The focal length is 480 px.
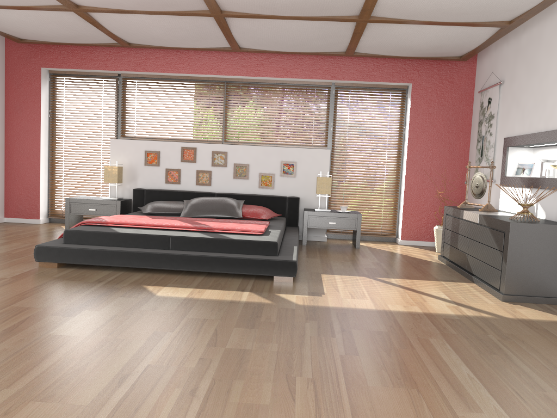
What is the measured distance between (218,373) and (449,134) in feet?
16.7

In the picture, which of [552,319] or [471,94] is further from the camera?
[471,94]

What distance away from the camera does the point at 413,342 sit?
2.67m

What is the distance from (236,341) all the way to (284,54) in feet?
15.1

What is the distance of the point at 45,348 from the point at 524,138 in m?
4.44

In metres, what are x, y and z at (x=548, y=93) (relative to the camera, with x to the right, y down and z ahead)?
(2.41, -1.03, 4.31)

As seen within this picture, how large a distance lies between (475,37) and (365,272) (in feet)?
8.78

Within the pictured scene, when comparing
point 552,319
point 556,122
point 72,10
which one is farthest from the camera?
point 72,10

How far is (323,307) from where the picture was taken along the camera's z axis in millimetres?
3266

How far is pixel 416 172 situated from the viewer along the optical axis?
631 cm

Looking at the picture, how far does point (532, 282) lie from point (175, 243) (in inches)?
112

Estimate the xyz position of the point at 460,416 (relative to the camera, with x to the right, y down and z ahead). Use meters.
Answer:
(0.71, 0.81, 1.87)

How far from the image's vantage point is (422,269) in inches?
188

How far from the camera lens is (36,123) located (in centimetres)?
650

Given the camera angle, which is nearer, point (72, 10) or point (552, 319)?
point (552, 319)

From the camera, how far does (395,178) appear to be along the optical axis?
650cm

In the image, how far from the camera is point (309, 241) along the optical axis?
623 centimetres

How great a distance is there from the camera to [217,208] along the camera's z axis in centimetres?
556

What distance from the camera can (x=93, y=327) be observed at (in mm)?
2651

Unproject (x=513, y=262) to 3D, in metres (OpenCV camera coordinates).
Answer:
(1.79, 0.40, 3.67)

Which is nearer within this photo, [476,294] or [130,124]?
[476,294]

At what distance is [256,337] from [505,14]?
11.7 feet

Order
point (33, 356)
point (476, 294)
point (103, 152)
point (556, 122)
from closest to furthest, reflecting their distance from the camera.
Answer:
point (33, 356) → point (476, 294) → point (556, 122) → point (103, 152)
